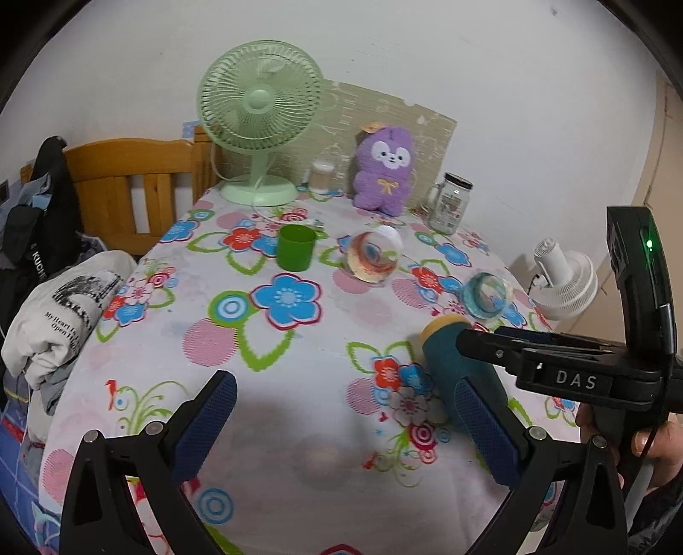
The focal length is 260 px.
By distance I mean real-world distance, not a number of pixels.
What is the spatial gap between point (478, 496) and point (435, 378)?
0.127 m

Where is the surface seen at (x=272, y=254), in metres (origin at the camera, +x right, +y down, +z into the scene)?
(-0.102, -0.062, 0.366)

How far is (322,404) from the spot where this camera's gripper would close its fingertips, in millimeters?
101

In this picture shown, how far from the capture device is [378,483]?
0.167 m

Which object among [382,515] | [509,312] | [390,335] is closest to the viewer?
[382,515]

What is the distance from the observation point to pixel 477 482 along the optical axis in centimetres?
17.2

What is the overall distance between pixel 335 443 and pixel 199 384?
0.126 metres

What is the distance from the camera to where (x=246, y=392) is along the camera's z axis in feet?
0.666

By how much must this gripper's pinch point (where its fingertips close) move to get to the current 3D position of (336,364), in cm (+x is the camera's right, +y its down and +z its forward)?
(-0.7, 3.0, 11.9)

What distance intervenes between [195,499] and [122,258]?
0.595 metres

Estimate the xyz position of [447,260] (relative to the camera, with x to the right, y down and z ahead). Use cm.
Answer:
(20.3, -7.3, 48.4)

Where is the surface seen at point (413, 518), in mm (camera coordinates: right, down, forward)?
(54, 171, 144)

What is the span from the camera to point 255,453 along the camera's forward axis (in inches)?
6.52

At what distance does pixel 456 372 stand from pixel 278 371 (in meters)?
0.158

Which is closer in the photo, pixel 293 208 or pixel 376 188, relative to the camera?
pixel 293 208

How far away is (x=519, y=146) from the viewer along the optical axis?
1.843 ft

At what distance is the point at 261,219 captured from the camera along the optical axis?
44.2cm

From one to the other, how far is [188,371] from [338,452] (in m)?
0.147

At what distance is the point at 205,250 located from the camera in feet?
1.107

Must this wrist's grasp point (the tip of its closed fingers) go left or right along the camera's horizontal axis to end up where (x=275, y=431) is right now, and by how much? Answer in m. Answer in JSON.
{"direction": "left", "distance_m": 0.054}

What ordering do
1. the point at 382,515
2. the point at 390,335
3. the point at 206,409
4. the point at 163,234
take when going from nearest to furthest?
the point at 206,409
the point at 382,515
the point at 390,335
the point at 163,234

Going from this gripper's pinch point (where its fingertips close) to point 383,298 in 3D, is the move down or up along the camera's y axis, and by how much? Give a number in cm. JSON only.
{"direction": "up", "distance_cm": 3.4}

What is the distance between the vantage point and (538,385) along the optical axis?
0.096 m

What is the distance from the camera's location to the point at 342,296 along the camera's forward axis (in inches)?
12.96

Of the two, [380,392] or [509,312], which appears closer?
[380,392]

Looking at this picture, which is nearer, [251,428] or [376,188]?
[251,428]

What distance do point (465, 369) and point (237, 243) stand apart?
343 millimetres
